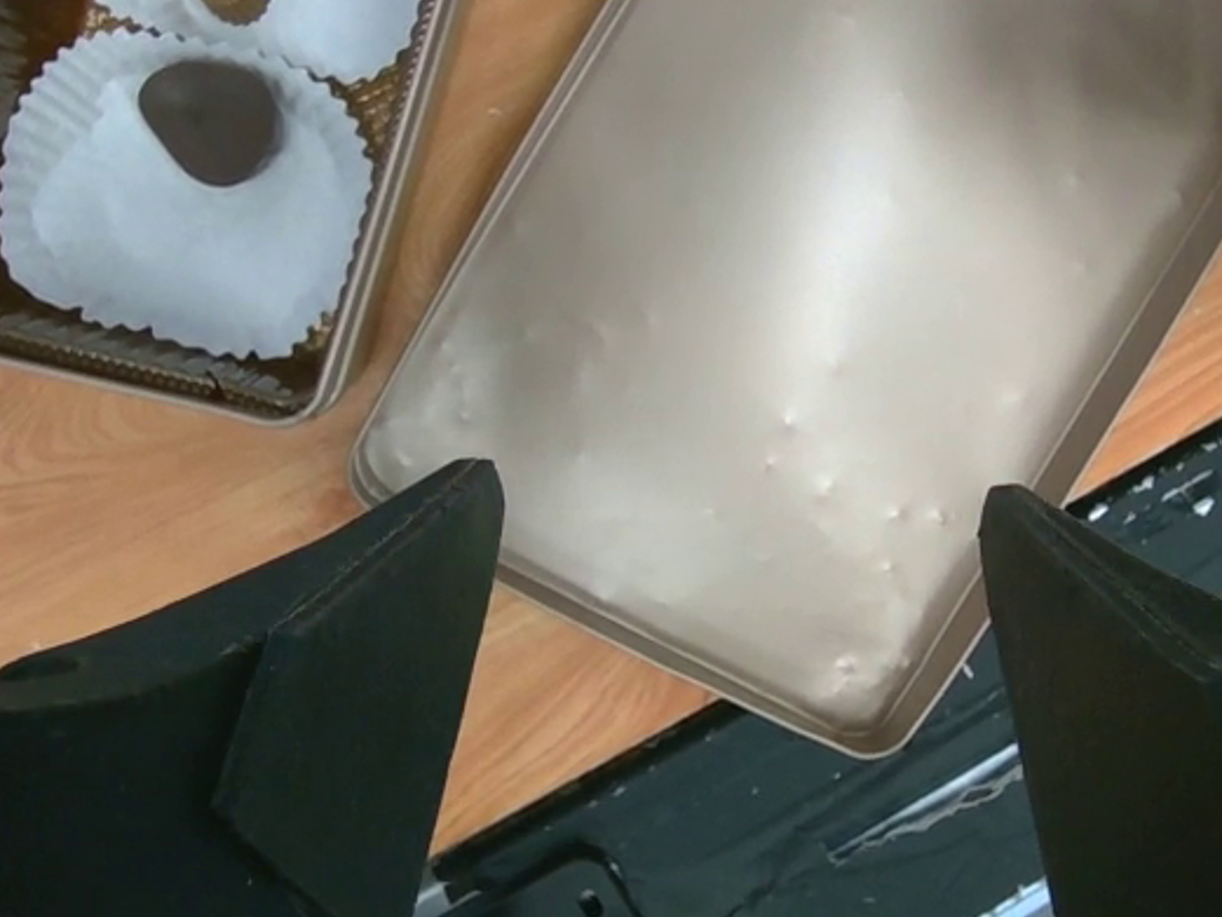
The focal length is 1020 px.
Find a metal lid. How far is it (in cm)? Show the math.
Pixel: (857, 219)
Edge pixels: (598, 26), (1152, 357)
Apparent size = √((1152 - 598)² + (357 - 26)²) = 645 px
Real size ≈ 21.1 cm
Depth = focal length × real size / apparent size = 1020 × 21.1 / 645 = 33.4 cm
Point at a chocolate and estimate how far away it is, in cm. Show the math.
Pixel: (209, 120)
Edge pixels: (167, 66), (267, 166)
Apparent size = √((267 - 167)² + (166 - 66)²) = 141 px
Real size ≈ 3.5 cm
Depth = focal length × real size / apparent size = 1020 × 3.5 / 141 = 25.3 cm
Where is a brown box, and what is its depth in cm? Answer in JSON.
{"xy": [416, 125], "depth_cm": 24.5}
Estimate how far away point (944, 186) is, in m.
0.327
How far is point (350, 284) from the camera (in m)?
0.238
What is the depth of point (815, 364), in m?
0.327
